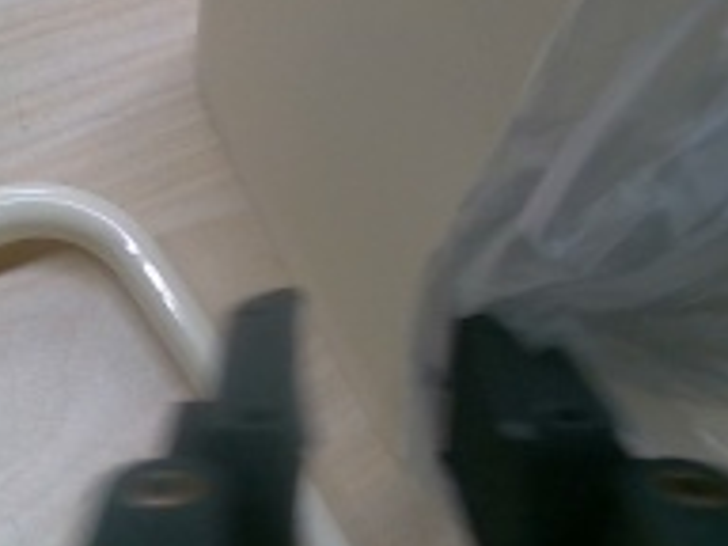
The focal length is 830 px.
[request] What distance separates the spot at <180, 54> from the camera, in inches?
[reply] approximately 8.2 inches
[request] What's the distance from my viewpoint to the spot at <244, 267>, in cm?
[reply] approximately 19.1 centimetres
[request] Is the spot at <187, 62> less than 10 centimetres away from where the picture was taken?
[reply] no
